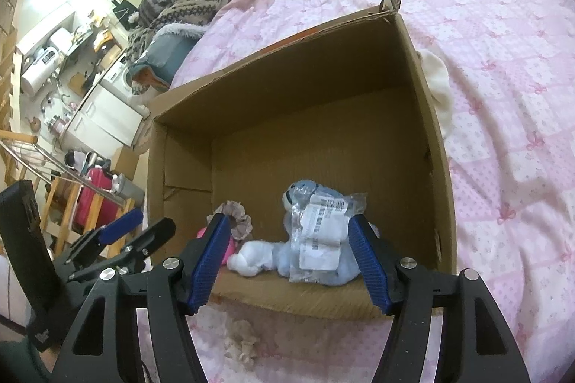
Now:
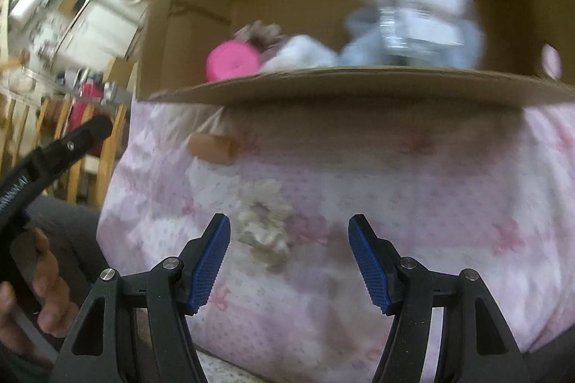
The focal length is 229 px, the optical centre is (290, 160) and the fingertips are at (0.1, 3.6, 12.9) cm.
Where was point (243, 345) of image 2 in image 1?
out of view
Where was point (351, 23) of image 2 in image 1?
[285, 223]
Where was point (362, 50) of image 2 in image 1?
[285, 256]
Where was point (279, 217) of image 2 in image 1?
[249, 342]
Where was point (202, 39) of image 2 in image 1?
[190, 213]
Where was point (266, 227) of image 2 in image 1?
[240, 348]
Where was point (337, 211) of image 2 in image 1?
[284, 341]
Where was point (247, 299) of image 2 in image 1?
out of view
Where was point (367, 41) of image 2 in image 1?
[288, 250]
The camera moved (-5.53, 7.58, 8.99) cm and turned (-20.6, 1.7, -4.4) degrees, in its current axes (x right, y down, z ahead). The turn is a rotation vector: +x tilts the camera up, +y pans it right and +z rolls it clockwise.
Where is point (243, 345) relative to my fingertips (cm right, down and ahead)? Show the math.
In image 1: out of view, so can't triangulate
Depth ≈ 12.4 cm
Right of the camera ≈ -3.4 cm
Down from the camera ≈ 13.6 cm
From the fingertips = (right, down, depth) - fingertips = (-3.4, 13.6, 12.4) - (0.1, 3.6, 12.9) = (-3.5, 10.0, -0.5) cm
Would the fingertips close on that exact spot? no
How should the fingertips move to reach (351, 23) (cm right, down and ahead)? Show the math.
In image 1: (285, 223)
Lens distortion: too large to triangulate
Depth ≈ 13.6 cm
Right of the camera ≈ 4.3 cm
Down from the camera ≈ -9.6 cm
From the fingertips = (right, down, depth) - fingertips = (4.3, -9.6, 13.6) - (0.1, 3.6, 12.9) = (4.2, -13.2, 0.7) cm
Would the fingertips close on that exact spot? no
